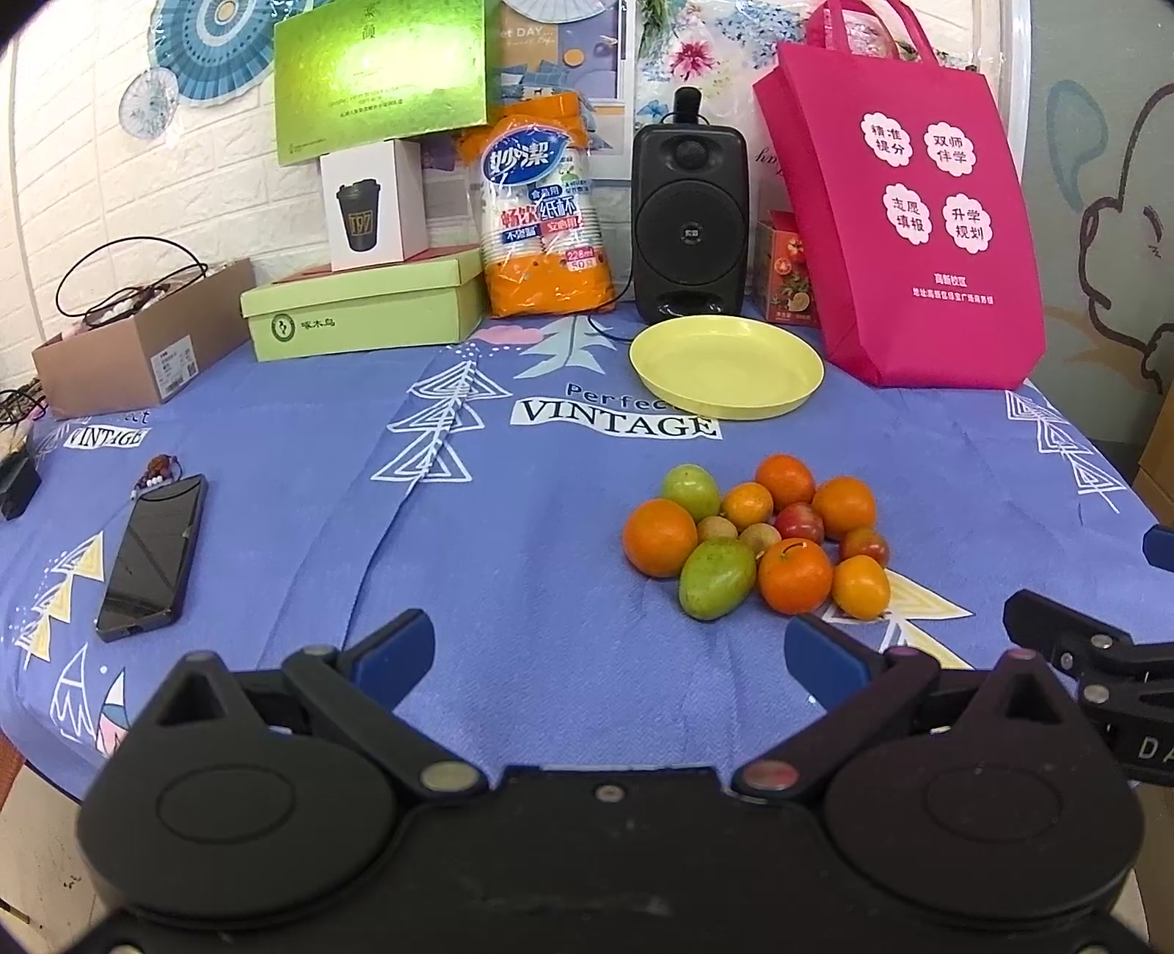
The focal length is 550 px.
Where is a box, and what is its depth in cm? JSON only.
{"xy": [430, 299], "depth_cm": 53.5}
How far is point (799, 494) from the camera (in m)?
0.33
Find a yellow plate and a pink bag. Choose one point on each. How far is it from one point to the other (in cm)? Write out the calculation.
Yellow plate: at (715, 365), depth ≈ 51.8 cm
Pink bag: at (894, 157), depth ≈ 46.5 cm
Difference in the image plane ≈ 32.7 cm
Depth difference = 51.8 − 46.5 = 5.3 cm
Straight-line distance = √(difference in the image plane² + depth difference²) = √(32.7² + 5.3²) = 33.1 cm
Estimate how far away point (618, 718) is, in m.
0.23
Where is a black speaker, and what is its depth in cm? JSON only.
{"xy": [690, 173], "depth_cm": 50.0}
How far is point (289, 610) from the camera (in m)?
0.27
